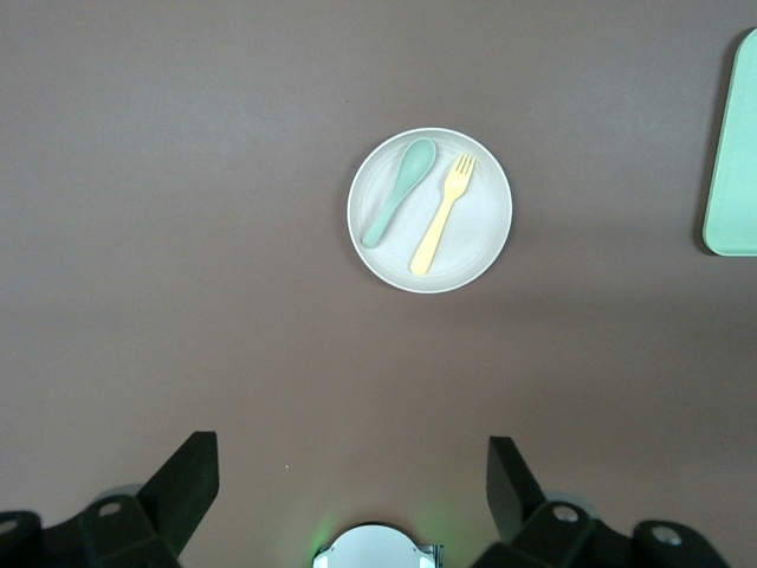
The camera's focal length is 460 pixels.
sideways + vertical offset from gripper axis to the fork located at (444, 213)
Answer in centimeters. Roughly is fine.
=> The alignment correction needed for the fork located at (444, 213) in the tool frame is 9 cm to the right and 12 cm up.
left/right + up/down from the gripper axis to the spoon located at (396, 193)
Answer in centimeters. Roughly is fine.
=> It's 3 cm to the right and 14 cm up in the gripper's frame.
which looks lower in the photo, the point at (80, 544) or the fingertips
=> In the photo, the point at (80, 544) appears lower than the fingertips.
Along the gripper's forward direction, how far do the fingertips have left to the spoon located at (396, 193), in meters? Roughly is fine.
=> The spoon located at (396, 193) is 0.41 m ahead.
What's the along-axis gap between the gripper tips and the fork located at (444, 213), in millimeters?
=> 419 mm in the pointing direction.
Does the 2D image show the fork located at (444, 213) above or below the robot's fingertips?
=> The fork located at (444, 213) appears above the robot's fingertips in the 2D image.
